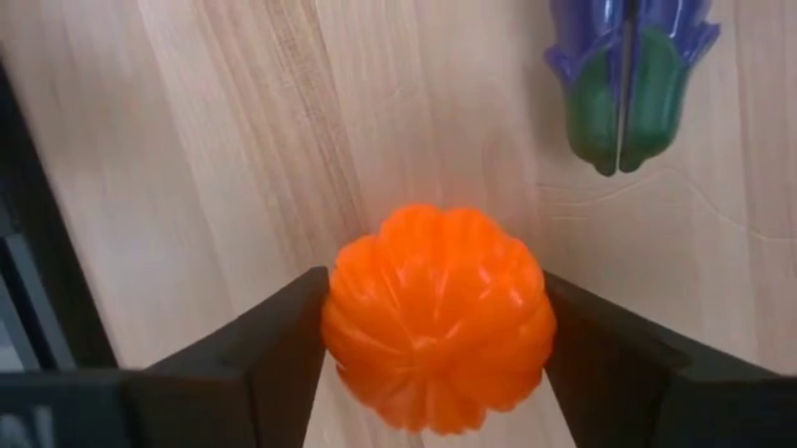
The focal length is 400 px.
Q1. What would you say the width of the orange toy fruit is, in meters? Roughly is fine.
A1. About 0.05 meters.

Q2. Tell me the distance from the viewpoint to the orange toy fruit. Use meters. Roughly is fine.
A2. About 0.08 meters.

